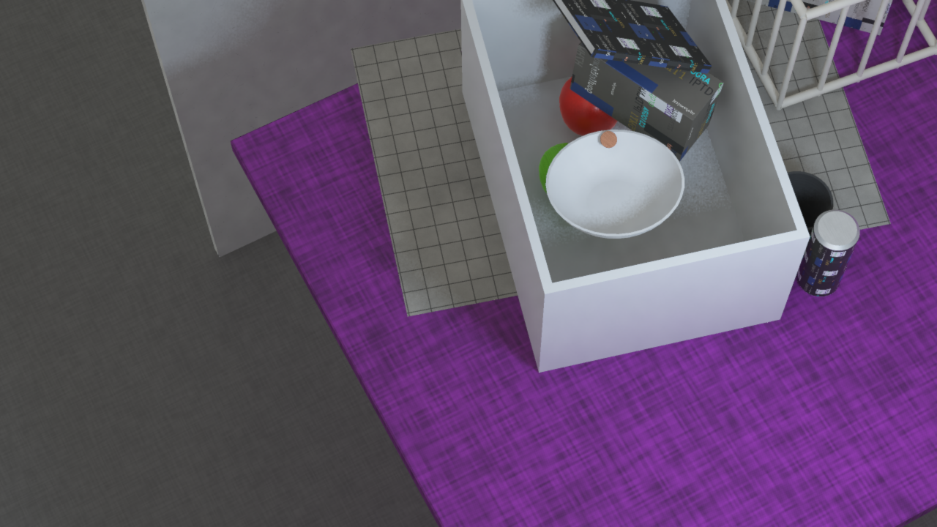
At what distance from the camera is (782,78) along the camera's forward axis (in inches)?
91.82

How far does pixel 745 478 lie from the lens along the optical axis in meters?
2.10

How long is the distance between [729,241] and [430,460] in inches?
18.19

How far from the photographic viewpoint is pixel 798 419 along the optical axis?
2127 millimetres

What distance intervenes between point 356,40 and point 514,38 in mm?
568

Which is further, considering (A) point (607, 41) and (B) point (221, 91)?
(B) point (221, 91)

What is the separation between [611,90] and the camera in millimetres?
2162

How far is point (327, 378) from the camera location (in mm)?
2991

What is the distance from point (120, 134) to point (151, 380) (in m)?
0.48

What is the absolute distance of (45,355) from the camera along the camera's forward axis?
9.885 feet

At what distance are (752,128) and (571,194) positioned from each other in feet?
0.73

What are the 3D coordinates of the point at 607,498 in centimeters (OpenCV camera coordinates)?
(16.1, 27.1, 208.5)

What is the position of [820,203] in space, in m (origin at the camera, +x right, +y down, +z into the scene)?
(0.424, -0.072, 2.182)

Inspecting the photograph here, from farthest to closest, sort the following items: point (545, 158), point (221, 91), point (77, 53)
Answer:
point (77, 53), point (221, 91), point (545, 158)

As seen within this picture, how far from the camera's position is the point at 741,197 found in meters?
2.20

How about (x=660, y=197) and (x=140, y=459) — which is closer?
(x=660, y=197)

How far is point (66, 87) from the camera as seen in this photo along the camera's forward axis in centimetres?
324.2

